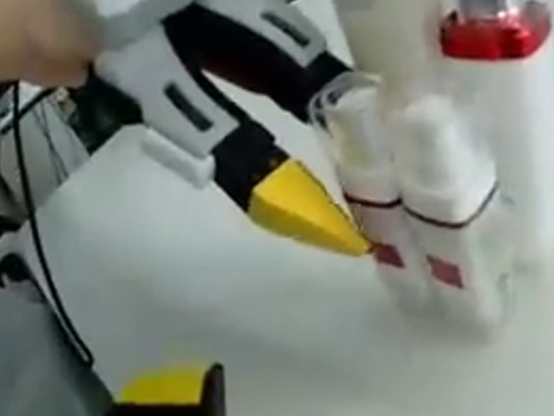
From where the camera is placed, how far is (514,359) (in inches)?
6.58

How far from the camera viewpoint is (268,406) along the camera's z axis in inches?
8.31

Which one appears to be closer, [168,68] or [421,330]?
[168,68]

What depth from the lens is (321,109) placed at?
15.5cm

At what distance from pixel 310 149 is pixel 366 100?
221mm

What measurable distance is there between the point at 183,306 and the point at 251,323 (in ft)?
0.202

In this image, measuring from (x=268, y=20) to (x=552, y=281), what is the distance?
0.603 ft

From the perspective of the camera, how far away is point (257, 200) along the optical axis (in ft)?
0.532

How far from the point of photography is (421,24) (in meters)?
0.155

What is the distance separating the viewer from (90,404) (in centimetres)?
27.2

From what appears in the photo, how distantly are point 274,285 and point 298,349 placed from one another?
5.1 centimetres

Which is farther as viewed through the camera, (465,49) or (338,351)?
(338,351)

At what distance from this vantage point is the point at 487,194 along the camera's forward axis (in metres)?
0.138

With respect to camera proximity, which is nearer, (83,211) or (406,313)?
(406,313)

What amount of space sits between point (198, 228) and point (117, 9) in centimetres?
22.5

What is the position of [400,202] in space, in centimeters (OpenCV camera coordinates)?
(4.4, -0.2, 15.5)

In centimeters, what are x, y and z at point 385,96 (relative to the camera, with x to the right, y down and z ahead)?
(3.6, -3.8, 14.5)

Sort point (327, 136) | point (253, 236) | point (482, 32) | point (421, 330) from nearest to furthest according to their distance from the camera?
point (482, 32) → point (327, 136) → point (421, 330) → point (253, 236)

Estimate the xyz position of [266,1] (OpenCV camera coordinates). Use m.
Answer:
(-0.010, -0.094, 0.191)

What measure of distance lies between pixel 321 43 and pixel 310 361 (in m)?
0.154

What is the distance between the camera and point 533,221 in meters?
0.171

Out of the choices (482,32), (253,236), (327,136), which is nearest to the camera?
(482,32)

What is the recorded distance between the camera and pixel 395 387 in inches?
7.38
